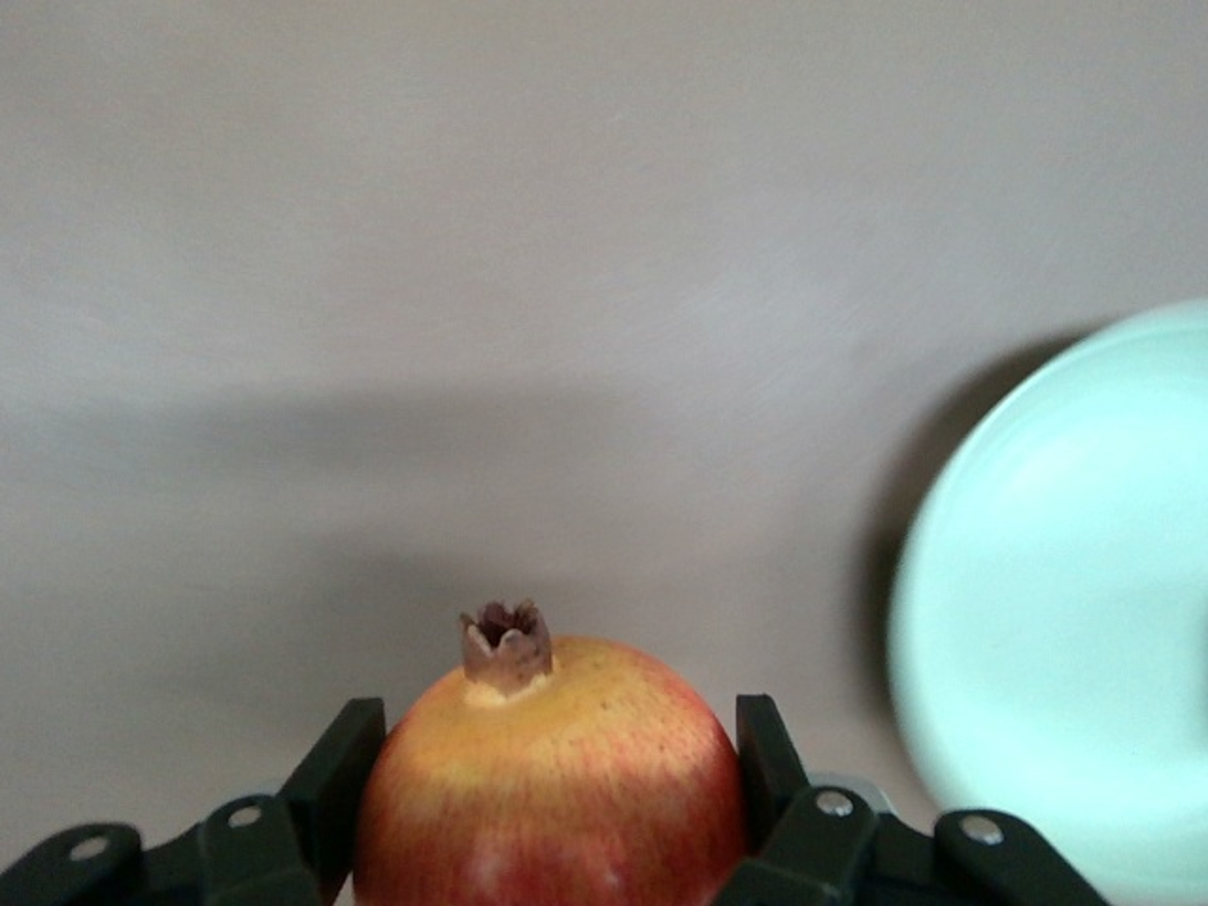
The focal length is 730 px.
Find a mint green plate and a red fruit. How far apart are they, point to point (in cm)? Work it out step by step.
Mint green plate: at (1050, 608), depth ~ 28.1 cm
Red fruit: at (569, 778), depth ~ 11.3 cm
Difference in the image plane ~ 17.7 cm
Depth difference = 28.1 - 11.3 = 16.8 cm
Distance = sqrt(difference in the image plane**2 + depth difference**2) = sqrt(17.7**2 + 16.8**2) = 24.4 cm
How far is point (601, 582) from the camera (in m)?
0.281
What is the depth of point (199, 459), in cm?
27.4
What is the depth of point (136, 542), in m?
0.276
